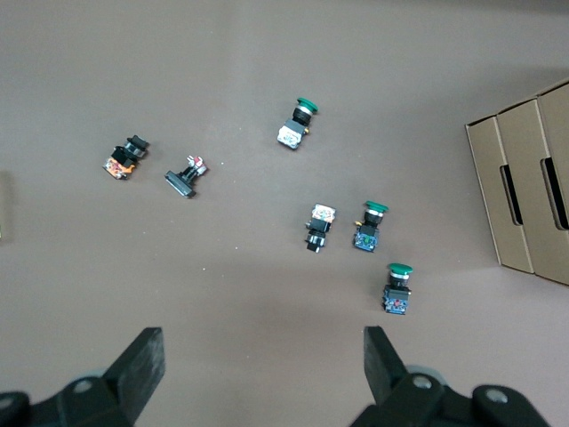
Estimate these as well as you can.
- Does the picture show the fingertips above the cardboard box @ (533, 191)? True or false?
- false
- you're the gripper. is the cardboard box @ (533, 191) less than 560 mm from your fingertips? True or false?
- true
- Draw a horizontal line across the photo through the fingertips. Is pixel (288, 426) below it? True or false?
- true
